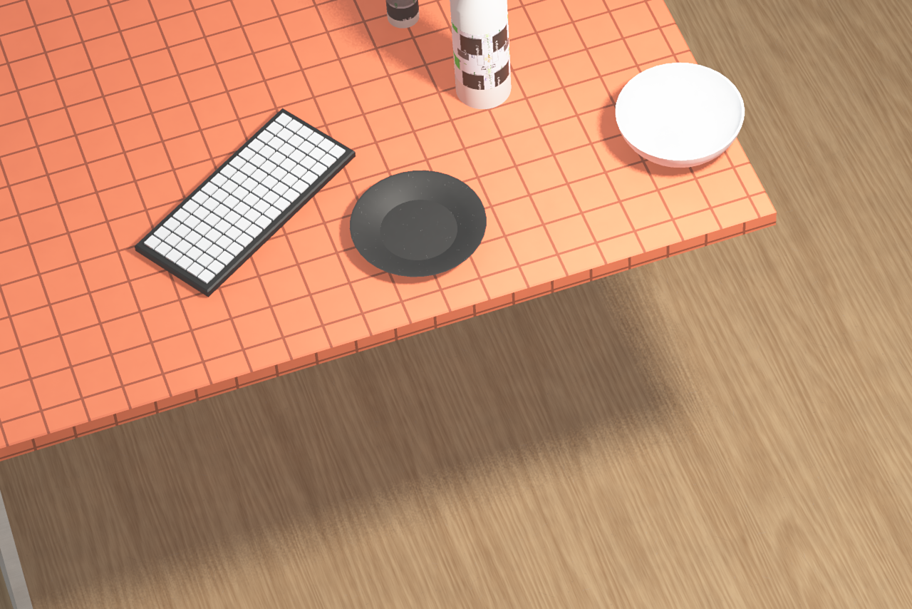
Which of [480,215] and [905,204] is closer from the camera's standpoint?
[480,215]

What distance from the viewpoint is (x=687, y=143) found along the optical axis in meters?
4.400

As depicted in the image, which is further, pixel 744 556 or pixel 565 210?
pixel 744 556

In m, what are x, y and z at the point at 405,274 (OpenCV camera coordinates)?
(-0.067, -0.040, 4.268)

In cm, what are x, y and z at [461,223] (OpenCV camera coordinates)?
(0.7, -10.7, 433.1)

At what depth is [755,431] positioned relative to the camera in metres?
4.991

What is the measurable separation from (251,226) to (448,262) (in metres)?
0.270

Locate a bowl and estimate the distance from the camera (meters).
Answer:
[680, 114], 4.432 meters

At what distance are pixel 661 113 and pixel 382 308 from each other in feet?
1.607

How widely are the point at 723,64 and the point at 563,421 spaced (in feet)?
2.538

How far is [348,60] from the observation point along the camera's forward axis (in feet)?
14.845

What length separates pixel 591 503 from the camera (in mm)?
4923

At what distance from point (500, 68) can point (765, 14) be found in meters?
1.208

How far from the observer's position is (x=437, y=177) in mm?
4368

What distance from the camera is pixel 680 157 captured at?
438.6 cm

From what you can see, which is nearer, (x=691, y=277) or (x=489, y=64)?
(x=489, y=64)

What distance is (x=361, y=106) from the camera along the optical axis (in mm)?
4473

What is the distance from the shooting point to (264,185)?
437.4 centimetres
